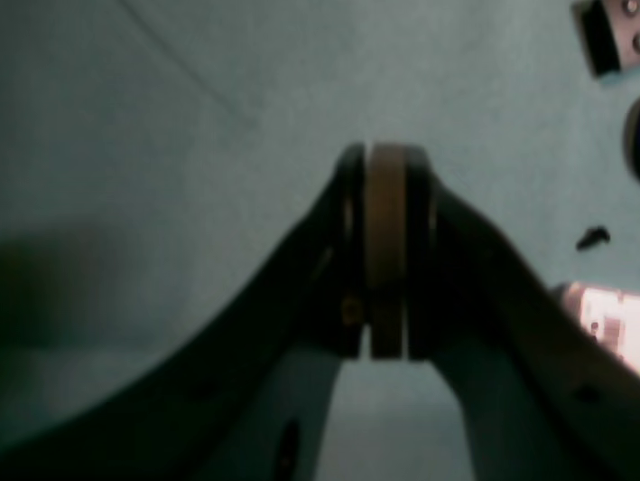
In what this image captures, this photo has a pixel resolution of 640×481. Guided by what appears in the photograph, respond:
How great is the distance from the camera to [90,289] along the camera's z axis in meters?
0.19

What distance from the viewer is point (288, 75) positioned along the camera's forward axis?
0.20 metres

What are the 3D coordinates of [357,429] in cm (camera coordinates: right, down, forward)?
(1.7, 7.9, 21.4)

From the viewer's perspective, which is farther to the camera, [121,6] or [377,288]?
[121,6]

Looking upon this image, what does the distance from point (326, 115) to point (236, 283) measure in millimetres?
75

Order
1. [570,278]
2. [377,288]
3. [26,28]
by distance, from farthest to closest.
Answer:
[570,278] > [26,28] > [377,288]

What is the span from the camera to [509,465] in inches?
2.70

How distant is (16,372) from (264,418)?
0.15 m

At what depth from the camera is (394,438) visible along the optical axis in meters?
0.22

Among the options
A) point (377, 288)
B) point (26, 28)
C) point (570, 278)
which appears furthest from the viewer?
point (570, 278)

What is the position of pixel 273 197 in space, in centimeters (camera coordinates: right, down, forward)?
(-1.7, -1.7, 19.8)

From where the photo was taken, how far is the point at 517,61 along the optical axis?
21.6cm

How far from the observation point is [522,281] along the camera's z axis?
0.07 m

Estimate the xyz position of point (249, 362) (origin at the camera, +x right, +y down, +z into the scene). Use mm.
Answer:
(-8, 15, 64)

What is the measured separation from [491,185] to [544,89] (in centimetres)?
5.5

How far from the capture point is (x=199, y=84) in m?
0.19

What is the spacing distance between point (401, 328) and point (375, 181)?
2.9 centimetres

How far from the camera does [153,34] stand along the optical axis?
0.602 ft

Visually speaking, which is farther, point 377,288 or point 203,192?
point 203,192

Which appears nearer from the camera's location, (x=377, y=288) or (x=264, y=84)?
(x=377, y=288)

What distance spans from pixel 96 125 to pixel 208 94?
0.04m

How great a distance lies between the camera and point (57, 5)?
0.18 meters
